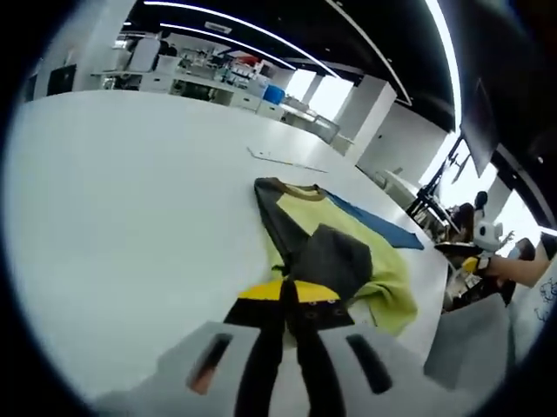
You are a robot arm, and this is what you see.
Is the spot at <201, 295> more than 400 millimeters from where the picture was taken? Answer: no
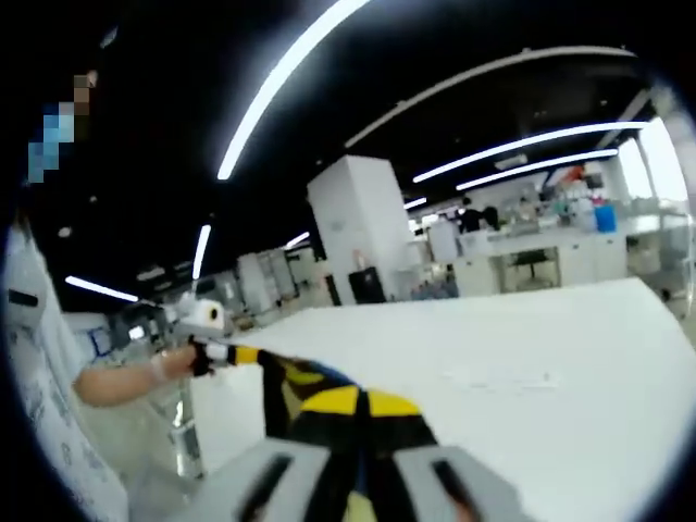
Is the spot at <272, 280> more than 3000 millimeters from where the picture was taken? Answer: yes
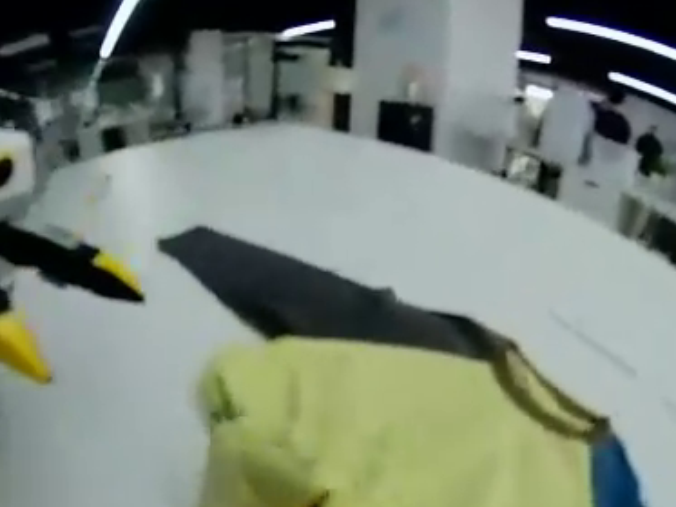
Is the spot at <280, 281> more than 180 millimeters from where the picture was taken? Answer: yes
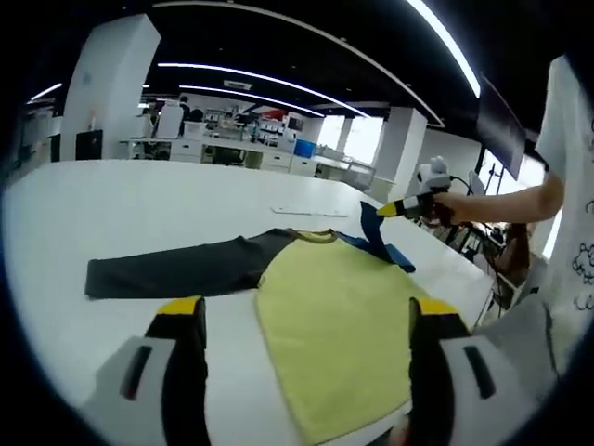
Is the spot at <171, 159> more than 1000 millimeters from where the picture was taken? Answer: yes
